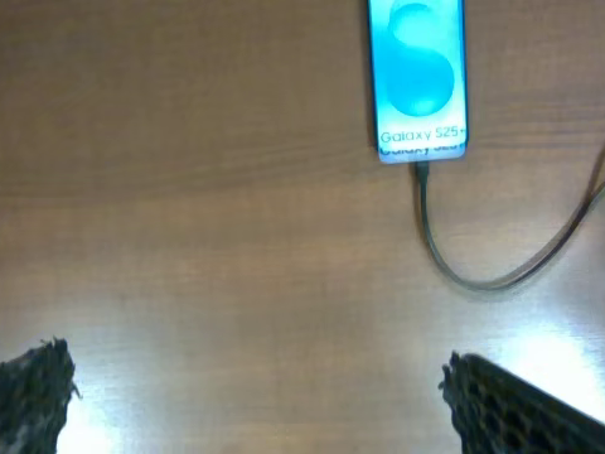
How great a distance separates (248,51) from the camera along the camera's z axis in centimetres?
34.5

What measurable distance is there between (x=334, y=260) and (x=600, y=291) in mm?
234

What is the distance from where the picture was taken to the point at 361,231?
0.36 meters

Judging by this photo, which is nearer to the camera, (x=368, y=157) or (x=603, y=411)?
(x=368, y=157)

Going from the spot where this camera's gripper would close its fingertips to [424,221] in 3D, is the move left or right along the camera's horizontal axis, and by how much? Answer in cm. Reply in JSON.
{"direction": "right", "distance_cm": 11.4}

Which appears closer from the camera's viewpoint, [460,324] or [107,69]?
[107,69]

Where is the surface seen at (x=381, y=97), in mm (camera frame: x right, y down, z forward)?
(65, -107, 346)

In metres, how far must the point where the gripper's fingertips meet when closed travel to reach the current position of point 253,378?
0.30

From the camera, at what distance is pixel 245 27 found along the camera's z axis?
342 mm

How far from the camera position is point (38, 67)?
1.109 ft

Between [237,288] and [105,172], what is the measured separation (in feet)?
0.52

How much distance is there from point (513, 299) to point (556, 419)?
34.3 centimetres

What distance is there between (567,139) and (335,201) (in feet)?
0.66

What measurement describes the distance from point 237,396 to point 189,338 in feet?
0.23

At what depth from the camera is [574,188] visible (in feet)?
1.21

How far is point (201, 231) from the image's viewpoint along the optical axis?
360 millimetres

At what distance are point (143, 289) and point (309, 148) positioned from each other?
19.7 cm

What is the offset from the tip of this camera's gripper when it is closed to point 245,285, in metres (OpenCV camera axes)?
(-0.043, 0.019, 0.272)

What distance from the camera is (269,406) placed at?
0.38 m

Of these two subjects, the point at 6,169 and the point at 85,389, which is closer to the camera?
the point at 6,169

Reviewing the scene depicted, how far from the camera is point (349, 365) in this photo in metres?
0.38

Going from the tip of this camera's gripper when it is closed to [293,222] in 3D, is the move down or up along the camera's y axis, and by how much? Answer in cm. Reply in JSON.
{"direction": "up", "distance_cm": 3.8}

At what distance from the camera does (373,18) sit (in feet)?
1.11

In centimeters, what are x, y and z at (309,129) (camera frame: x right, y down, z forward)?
(0.5, -8.4, 35.4)

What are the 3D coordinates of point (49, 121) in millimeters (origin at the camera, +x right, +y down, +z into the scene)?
(-224, -94, 343)
